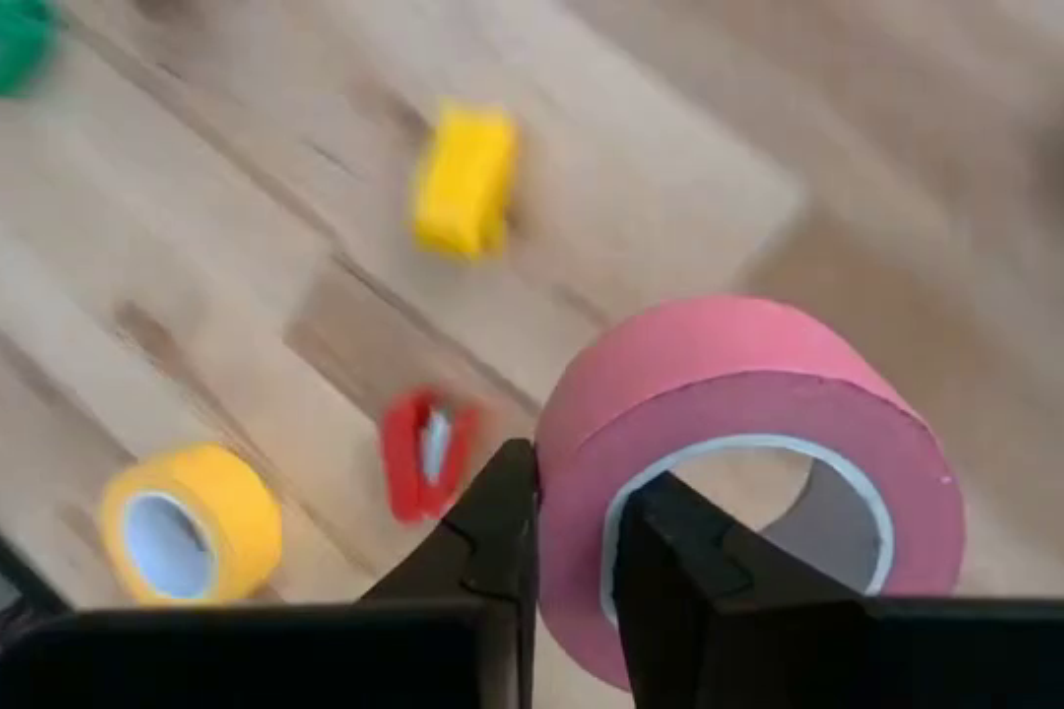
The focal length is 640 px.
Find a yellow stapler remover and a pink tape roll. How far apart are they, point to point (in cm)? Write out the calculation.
Yellow stapler remover: at (465, 182), depth ~ 16.3 cm
Pink tape roll: at (749, 463), depth ~ 17.9 cm
Offset across the image ~ 10.8 cm
Depth offset = 17.9 - 16.3 = 1.6 cm
Distance = sqrt(offset across the image**2 + depth offset**2) = sqrt(10.8**2 + 1.6**2) = 10.9 cm
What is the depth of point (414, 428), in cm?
19.0
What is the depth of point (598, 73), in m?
0.167
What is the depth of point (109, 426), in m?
0.258
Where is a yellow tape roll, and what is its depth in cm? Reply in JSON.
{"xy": [184, 520], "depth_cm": 23.6}
